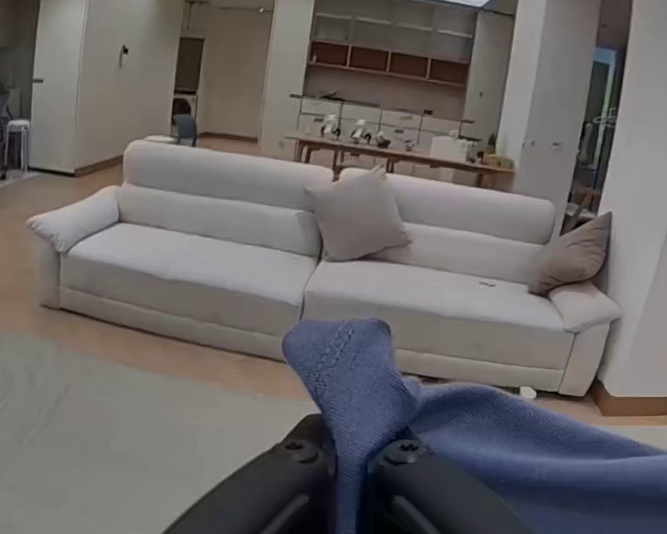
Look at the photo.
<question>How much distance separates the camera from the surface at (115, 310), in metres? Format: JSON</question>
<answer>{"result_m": 2.08}</answer>
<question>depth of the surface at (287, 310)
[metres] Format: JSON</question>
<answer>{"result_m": 2.00}</answer>
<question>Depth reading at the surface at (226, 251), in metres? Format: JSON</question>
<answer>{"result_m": 2.31}</answer>
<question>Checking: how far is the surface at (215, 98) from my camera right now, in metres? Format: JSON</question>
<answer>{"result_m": 5.81}</answer>
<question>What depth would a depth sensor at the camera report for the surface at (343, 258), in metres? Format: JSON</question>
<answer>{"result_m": 2.35}</answer>
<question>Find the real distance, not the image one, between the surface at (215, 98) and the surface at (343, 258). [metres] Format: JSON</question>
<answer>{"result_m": 4.32}</answer>
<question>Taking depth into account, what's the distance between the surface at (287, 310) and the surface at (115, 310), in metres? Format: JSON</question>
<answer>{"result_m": 0.80}</answer>
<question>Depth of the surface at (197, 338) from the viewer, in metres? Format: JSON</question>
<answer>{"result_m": 2.09}</answer>
